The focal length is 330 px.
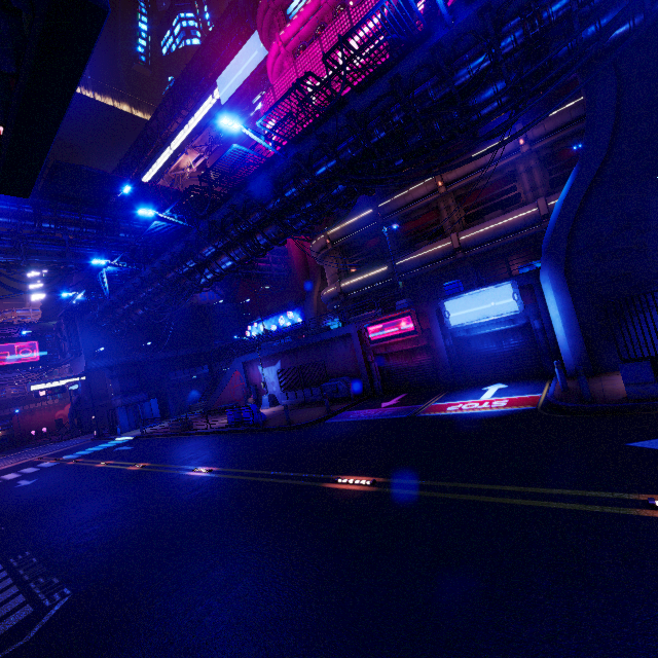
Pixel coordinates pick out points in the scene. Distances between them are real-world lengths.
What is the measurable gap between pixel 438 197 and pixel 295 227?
11379mm

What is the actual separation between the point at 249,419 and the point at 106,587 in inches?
559

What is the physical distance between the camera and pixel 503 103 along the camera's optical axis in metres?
11.8

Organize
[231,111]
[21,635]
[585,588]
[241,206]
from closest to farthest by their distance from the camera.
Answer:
1. [585,588]
2. [21,635]
3. [241,206]
4. [231,111]

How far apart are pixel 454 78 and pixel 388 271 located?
14588 mm

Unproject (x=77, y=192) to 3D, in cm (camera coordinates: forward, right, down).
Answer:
(2439, -1864, -1010)

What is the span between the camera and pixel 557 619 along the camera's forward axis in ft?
11.8

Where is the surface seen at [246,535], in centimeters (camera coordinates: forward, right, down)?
(711, -179, 445)

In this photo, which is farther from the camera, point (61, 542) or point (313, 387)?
point (313, 387)

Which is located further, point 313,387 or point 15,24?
point 313,387

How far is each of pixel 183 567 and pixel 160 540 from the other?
73.0 inches

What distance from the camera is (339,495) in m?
7.97

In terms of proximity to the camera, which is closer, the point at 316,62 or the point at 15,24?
the point at 15,24

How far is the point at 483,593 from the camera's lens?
13.7 ft

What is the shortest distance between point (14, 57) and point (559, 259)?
611 inches

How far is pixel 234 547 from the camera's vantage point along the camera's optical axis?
671 centimetres

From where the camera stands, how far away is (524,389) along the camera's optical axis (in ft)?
45.4

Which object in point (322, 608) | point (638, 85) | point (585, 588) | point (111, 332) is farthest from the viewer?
point (111, 332)

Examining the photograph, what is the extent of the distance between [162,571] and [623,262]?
16.7 m

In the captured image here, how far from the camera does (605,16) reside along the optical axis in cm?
966

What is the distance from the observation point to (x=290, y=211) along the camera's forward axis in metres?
17.8

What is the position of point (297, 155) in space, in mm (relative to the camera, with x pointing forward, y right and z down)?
(14664, -1398, -7722)

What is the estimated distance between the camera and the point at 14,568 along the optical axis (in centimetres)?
823
